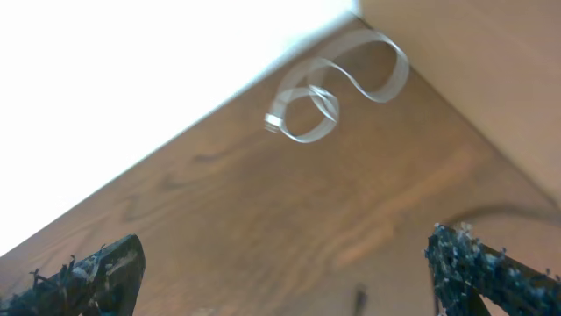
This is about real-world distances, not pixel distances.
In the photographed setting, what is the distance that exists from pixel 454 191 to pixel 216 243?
0.361 meters

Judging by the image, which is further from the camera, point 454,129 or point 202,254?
point 202,254

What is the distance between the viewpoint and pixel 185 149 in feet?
1.762

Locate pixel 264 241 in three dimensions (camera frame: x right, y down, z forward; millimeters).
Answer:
(-21, 131, 439)

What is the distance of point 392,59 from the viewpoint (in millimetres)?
475

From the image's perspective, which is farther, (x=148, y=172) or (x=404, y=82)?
(x=148, y=172)

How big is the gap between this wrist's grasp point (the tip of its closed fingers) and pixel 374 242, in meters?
0.339

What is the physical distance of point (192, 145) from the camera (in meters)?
0.536

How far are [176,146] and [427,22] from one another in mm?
455

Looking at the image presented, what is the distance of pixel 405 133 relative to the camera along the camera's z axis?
1.410 ft

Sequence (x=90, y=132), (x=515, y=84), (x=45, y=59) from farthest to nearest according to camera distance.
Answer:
(x=90, y=132)
(x=45, y=59)
(x=515, y=84)

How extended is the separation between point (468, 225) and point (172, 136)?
0.507 meters

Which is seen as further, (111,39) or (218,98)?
(218,98)

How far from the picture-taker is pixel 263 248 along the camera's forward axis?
43.6 centimetres

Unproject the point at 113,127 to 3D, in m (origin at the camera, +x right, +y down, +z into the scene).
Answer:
(-0.271, -0.048, 0.467)

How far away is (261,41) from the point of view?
0.479 m

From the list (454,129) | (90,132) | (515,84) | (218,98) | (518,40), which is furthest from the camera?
(218,98)

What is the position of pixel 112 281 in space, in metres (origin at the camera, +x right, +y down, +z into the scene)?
(-0.046, 0.035, 0.078)

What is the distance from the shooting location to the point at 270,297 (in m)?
0.410

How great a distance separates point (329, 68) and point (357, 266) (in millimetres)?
327

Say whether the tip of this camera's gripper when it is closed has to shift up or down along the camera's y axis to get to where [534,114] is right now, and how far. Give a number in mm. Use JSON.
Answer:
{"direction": "up", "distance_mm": 79}

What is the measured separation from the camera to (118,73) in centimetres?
39.8

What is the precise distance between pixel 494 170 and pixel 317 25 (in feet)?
1.183

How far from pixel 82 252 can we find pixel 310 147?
46.7cm

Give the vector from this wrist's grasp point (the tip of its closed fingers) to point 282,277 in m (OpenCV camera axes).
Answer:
(0.007, 0.142, 0.319)

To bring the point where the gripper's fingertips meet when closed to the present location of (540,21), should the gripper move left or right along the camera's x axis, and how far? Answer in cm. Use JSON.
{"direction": "right", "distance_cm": 22.0}

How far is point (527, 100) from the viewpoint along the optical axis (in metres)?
0.296
